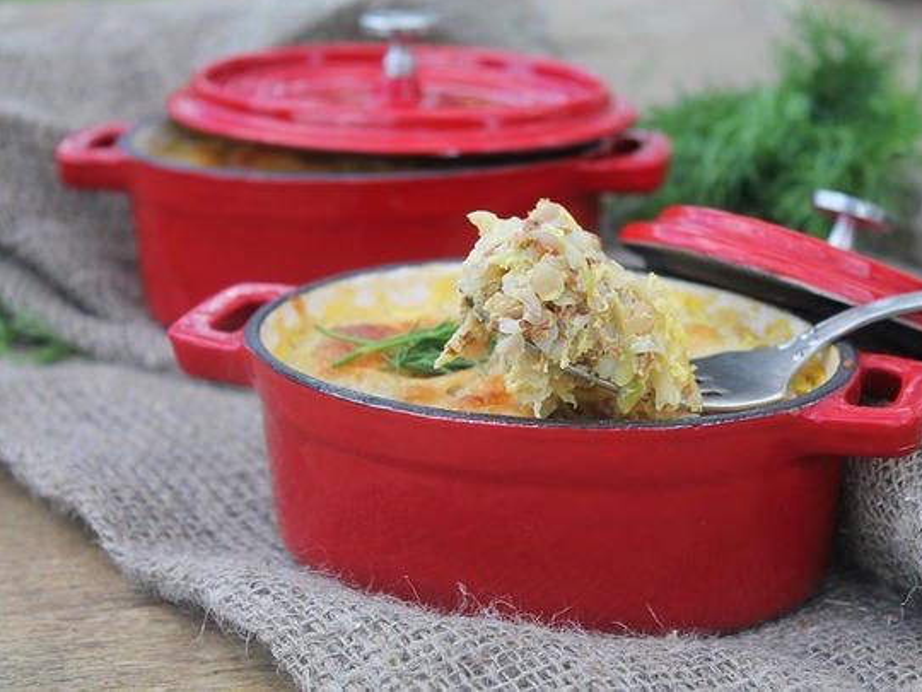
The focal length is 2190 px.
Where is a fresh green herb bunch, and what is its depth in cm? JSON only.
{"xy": [820, 127], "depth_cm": 63.2}
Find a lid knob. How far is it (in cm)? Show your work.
Position in the image: (398, 48)
Edges: (395, 11), (403, 103)
Apparent size = sqrt((403 - 395)^2 + (103 - 11)^2) = 92 px
Actual size ≈ 2.4 cm
Distance = focal length * actual size / apparent size = 2190 * 2.4 / 92 = 57.1 cm
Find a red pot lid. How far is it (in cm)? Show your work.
Position in the image: (400, 101)
Edges: (171, 98), (632, 108)
Apparent size = sqrt((632 - 171)^2 + (108 - 98)^2) = 461 px
Actual size ≈ 12.0 cm
Distance = focal length * actual size / apparent size = 2190 * 12.0 / 461 = 57.0 cm
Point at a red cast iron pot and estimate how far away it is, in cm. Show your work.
Position in the image: (559, 489)
Edges: (183, 366), (914, 448)
Apparent size = sqrt((914 - 183)^2 + (448 - 366)^2) = 736 px
Actual size ≈ 14.3 cm
Distance = focal length * actual size / apparent size = 2190 * 14.3 / 736 = 42.6 cm
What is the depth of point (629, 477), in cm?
41.7
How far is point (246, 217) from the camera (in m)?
0.546
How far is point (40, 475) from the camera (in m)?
0.488
